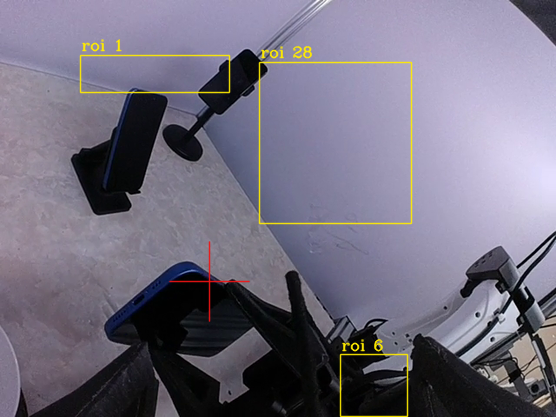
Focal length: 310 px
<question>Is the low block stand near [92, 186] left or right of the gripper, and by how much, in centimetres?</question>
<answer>Left 27.5 centimetres</answer>
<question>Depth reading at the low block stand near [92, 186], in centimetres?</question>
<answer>39.6 centimetres</answer>
